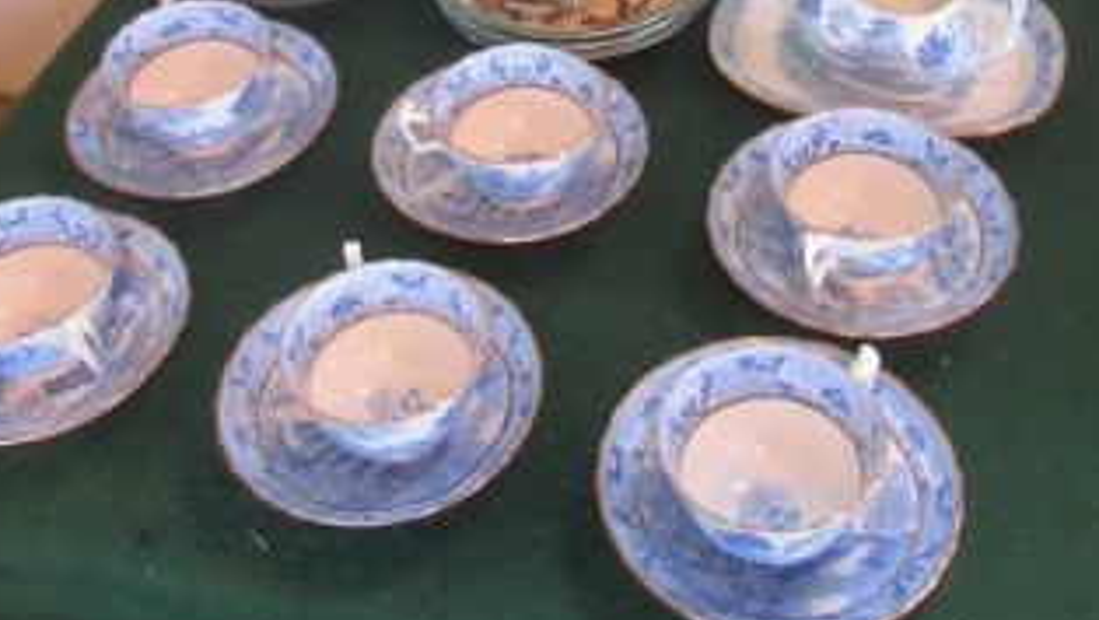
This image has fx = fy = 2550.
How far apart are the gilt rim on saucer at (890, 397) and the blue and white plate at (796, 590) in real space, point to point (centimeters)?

10.1 centimeters.

